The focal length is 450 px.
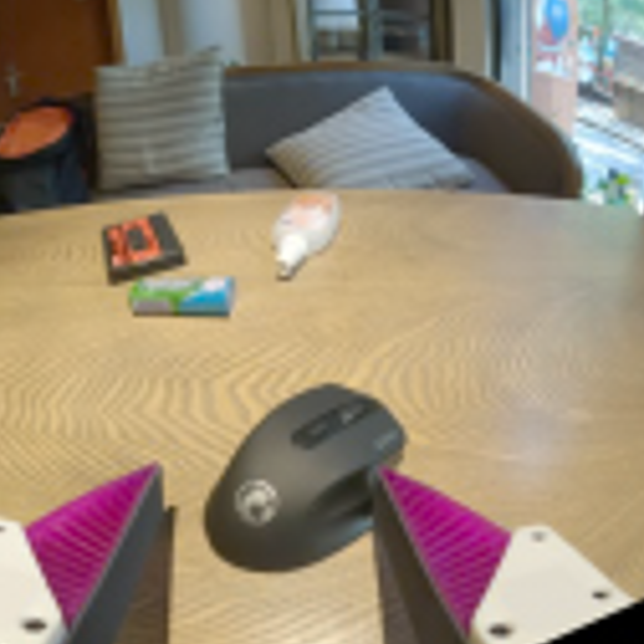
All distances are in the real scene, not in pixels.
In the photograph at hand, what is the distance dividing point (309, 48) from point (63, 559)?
2425mm

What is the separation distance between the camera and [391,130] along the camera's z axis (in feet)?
3.94

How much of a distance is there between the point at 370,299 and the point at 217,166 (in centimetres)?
109.4

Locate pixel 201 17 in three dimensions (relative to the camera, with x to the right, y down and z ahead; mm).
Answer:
(-642, -1777, 2095)

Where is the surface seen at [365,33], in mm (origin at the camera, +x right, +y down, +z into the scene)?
(272, -1493, 1974)

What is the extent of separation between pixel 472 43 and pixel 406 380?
2211mm

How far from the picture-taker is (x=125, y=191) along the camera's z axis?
1.27 meters

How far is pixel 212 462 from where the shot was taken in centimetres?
23.9

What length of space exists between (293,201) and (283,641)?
43.9cm

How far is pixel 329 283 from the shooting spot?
391 mm

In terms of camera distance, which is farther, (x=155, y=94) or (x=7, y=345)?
(x=155, y=94)

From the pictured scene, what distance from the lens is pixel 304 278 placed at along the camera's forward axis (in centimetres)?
40.0

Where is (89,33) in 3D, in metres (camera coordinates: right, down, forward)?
(-1.442, -1.891, 2.152)

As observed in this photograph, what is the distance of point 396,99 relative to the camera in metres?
1.32

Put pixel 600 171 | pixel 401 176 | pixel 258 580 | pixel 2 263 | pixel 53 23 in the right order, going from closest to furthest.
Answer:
pixel 258 580
pixel 2 263
pixel 401 176
pixel 600 171
pixel 53 23

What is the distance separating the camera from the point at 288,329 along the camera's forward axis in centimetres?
33.9

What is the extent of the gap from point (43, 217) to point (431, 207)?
21.83 inches

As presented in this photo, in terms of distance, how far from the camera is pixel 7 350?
12.34 inches

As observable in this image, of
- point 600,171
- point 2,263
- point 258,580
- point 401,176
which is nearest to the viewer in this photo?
point 258,580

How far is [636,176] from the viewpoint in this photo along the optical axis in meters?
1.21

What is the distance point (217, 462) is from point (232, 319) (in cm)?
13.7

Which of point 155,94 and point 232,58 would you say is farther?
point 232,58

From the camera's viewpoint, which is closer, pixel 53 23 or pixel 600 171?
pixel 600 171
